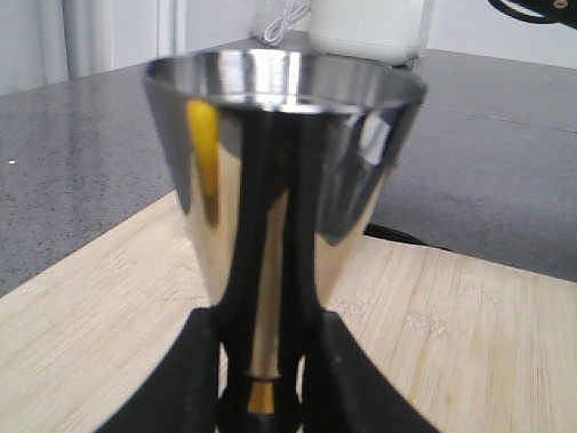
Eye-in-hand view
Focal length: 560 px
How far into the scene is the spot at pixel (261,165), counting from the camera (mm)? 74mm
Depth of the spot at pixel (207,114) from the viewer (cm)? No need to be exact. 7cm
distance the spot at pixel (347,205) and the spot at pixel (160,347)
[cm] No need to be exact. 19cm
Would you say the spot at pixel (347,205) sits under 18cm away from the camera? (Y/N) Y
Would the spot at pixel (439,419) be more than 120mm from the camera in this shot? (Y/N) Y
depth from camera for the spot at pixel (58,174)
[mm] 451mm
